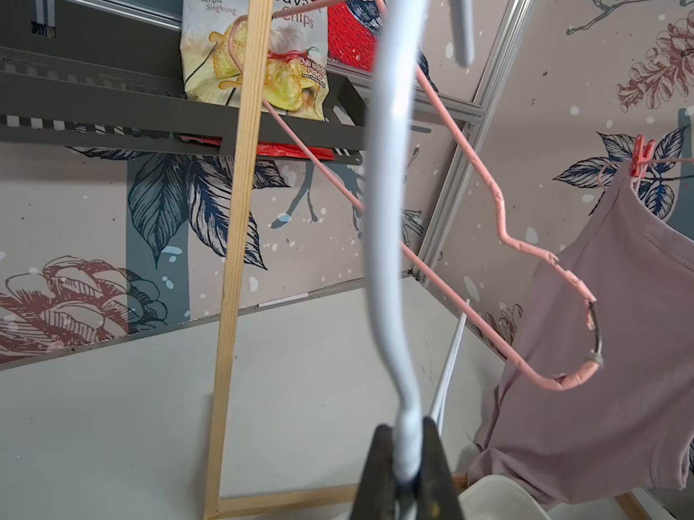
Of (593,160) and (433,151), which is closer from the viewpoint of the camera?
(593,160)

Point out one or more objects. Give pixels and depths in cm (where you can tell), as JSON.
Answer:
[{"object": "red-pink clothespin", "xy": [643, 155]}, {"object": "wooden rack", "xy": [241, 194], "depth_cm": 24.8}, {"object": "white wire hanger", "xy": [384, 194]}]

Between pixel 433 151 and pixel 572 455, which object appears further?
pixel 433 151

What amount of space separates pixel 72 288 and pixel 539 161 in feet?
2.701

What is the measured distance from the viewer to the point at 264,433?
530 mm

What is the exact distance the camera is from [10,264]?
0.521m

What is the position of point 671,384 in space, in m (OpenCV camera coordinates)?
(0.341, 0.123, 0.358)

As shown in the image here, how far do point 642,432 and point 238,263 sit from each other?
441 millimetres

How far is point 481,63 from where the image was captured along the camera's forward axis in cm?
74.9

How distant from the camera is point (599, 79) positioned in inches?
23.95

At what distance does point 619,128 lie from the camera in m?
0.594

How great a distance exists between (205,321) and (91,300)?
0.163 metres

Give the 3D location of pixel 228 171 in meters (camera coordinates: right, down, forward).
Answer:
(-0.188, -0.137, 0.622)

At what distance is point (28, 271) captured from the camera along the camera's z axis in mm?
536

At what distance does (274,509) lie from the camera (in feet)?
1.483

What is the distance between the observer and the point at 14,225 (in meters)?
0.503

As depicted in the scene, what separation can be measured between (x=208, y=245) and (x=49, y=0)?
37.1 cm
